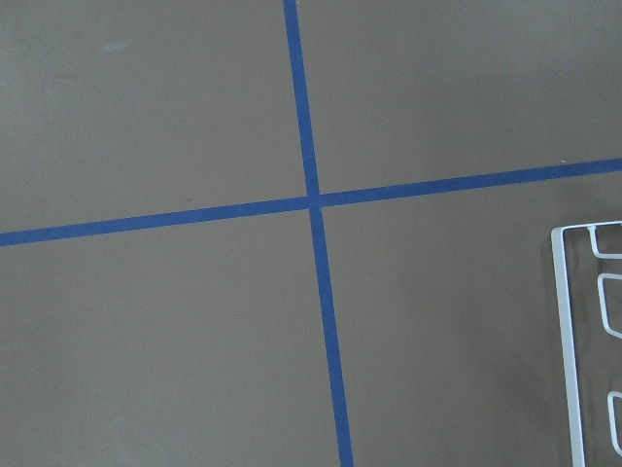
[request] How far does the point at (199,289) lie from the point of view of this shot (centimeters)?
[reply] ~36.1 centimeters
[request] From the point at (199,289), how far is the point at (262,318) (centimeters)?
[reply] ~5.6 centimeters
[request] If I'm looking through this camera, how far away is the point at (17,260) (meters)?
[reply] ~0.363 meters
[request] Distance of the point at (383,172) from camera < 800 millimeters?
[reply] Yes
